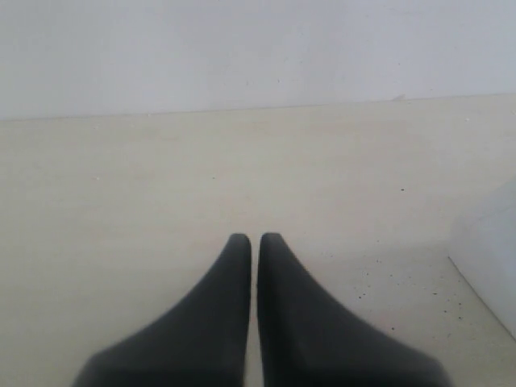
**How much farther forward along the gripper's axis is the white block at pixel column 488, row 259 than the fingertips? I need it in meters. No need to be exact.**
The white block at pixel column 488, row 259: 0.16m.

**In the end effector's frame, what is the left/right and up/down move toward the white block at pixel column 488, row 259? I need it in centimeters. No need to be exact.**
You'd move 17cm right and 9cm down.

